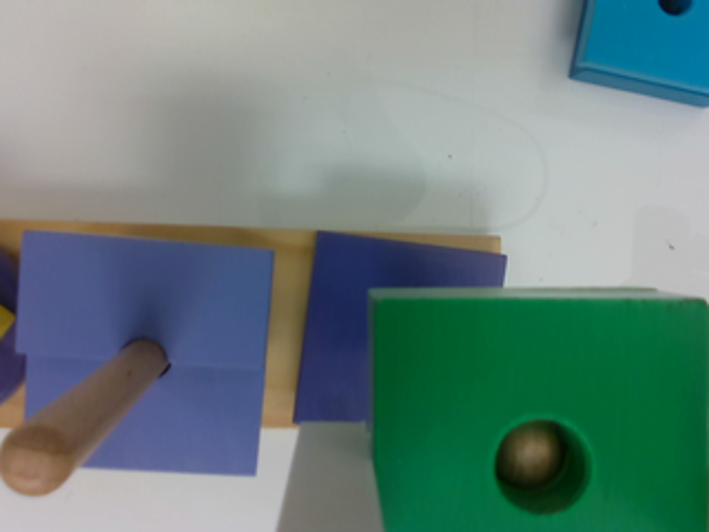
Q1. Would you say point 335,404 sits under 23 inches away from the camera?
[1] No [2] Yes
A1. [2] Yes

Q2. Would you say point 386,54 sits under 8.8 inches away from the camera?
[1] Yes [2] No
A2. [2] No

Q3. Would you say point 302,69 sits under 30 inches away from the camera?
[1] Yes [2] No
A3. [1] Yes

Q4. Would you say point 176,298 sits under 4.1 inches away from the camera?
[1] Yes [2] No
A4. [2] No

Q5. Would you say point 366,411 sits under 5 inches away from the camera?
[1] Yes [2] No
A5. [2] No

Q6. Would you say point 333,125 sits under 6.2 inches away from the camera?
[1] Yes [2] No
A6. [2] No

